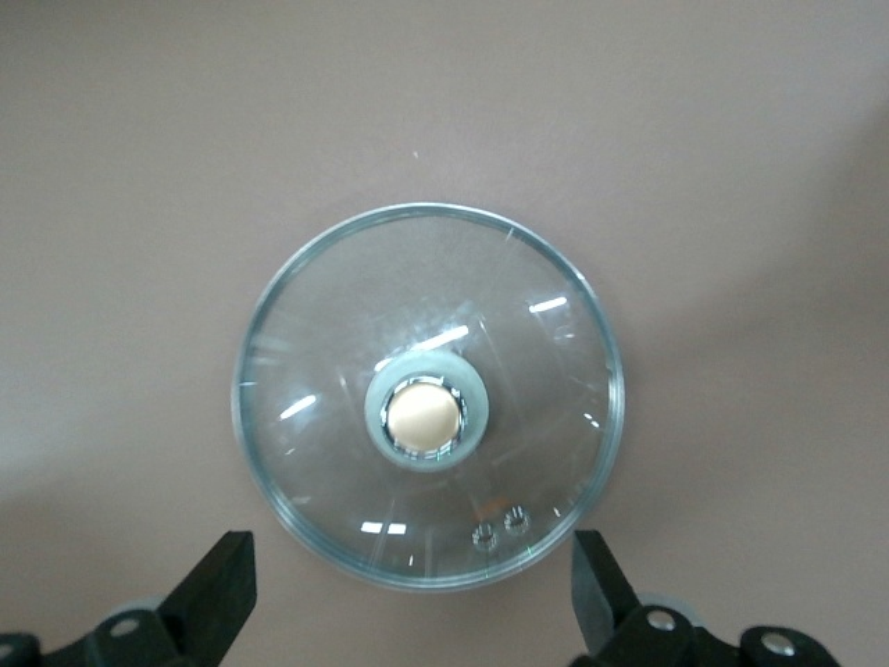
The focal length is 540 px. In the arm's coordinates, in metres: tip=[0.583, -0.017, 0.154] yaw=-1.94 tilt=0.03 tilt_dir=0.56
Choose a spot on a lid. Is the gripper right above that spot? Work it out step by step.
Lid: at (427, 395)
Spot straight below the gripper: (435, 442)
Gap right in the image: about -0.003 m
Gap up in the image: about 0.025 m
Image right, in the arm's axes = (cos(yaw), sin(yaw)) = (cos(-1.94), sin(-1.94)) = (-0.361, -0.933)
Image up, in the arm's axes = (-sin(yaw), cos(yaw)) = (0.933, -0.361)
Move = gap right * image right + gap up * image up = -0.003 * (-0.361, -0.933) + 0.025 * (0.933, -0.361) = (0.024, -0.006) m
Target = tip + move = (0.583, -0.017) + (0.024, -0.006) = (0.607, -0.023) m
Length of the move = sqrt(0.024^2 + (-0.006)^2) = 0.025 m
Lined up (within 0.02 m)? 0.025 >= 0.02, so no
